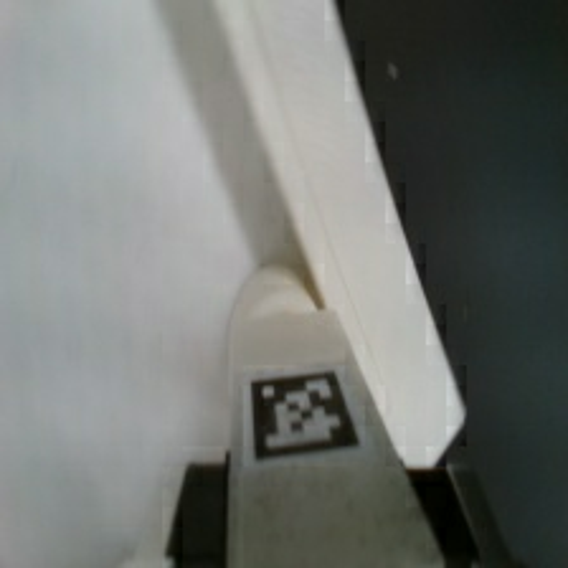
(1) Is it the case that the surface at (543,267) lies farther from the camera than the tray floor at (102,254)?
A. No
B. Yes
Solution: B.
(2) For this image, is the camera closer to the surface at (505,533) or not, when compared with the surface at (34,295)?
A. Yes
B. No
Solution: B.
(3) Where along the depth axis is the leg at (356,234), counting from the camera?
A. 19.9 cm
B. 12.1 cm
Solution: B.
(4) I need to know which is nearer the camera, the surface at (533,214) or the surface at (429,361).
A. the surface at (429,361)
B. the surface at (533,214)
Solution: A.
